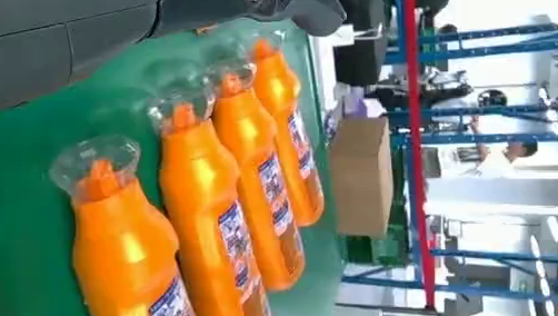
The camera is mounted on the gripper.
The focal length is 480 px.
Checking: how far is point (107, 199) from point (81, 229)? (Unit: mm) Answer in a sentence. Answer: That's roughly 30 mm.
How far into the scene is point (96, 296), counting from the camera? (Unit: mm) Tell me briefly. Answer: About 333 mm.
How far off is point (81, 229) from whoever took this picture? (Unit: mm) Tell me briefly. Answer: 323 mm.
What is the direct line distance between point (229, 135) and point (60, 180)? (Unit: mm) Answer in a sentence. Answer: I get 234 mm.
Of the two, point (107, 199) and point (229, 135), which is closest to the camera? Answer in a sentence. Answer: Point (107, 199) is the nearer one.
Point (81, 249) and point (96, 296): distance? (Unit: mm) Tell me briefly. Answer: 36 mm or so.
